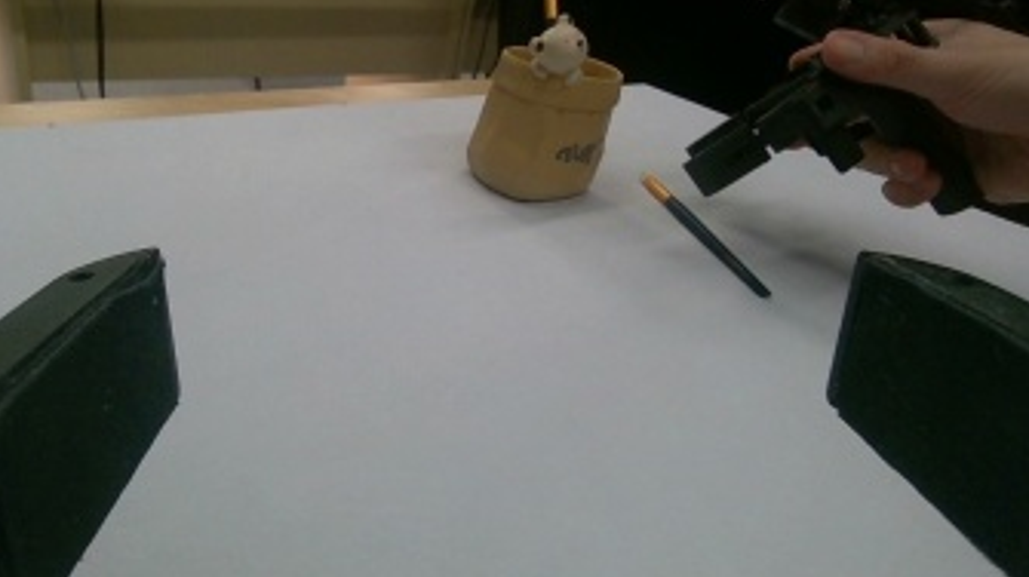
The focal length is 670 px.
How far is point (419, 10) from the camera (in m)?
1.873
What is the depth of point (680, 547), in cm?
20.1
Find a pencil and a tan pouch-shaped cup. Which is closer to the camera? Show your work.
Pencil: pixel (652, 182), depth ≈ 45.6 cm
Tan pouch-shaped cup: pixel (545, 118), depth ≈ 37.7 cm
Comparison: 37.7 < 45.6
Answer: tan pouch-shaped cup
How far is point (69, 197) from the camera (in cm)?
31.6
